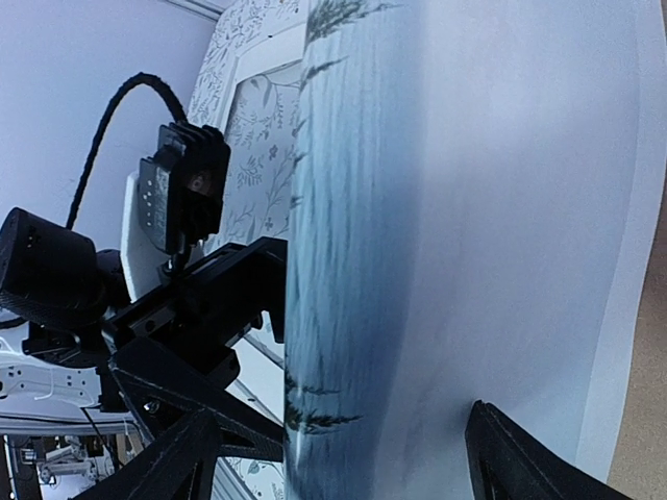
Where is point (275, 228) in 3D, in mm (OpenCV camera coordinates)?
(-59, -19, 346)

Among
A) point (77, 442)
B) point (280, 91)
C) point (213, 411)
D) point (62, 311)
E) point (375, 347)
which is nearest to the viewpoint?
point (375, 347)

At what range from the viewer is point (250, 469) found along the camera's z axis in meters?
0.344

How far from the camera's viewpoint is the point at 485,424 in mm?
84

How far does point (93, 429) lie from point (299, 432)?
944 millimetres

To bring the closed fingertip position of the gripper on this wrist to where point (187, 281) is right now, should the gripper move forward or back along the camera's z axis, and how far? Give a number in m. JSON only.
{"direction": "forward", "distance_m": 0.076}

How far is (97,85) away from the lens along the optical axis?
0.556 metres

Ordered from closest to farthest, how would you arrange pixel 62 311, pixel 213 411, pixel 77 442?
pixel 213 411 → pixel 62 311 → pixel 77 442

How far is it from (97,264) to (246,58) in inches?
15.66

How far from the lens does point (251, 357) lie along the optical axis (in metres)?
0.349

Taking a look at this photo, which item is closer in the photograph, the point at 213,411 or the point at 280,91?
the point at 213,411

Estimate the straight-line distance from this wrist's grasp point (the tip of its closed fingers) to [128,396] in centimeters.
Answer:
9.4

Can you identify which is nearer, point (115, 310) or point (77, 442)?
point (115, 310)

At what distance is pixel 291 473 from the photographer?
0.075 metres

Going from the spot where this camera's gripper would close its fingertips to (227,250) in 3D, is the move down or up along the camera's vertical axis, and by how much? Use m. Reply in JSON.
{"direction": "up", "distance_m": 0.051}

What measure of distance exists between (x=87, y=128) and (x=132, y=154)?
0.117 metres

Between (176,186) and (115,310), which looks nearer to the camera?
(176,186)

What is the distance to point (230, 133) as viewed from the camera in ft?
1.505

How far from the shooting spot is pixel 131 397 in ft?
0.405

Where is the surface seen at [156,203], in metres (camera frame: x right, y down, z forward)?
(-0.072, -0.018, 0.130)

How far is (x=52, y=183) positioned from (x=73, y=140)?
3.80 inches

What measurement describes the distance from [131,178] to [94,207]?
63.4 cm

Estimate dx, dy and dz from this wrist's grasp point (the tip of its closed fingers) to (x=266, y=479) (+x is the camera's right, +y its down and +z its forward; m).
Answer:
(-0.075, 0.195, 0.227)

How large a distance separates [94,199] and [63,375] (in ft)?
1.224

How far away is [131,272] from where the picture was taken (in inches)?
6.00

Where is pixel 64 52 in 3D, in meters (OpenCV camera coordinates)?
(-0.538, -0.388, 0.486)

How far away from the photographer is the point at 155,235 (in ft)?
0.458
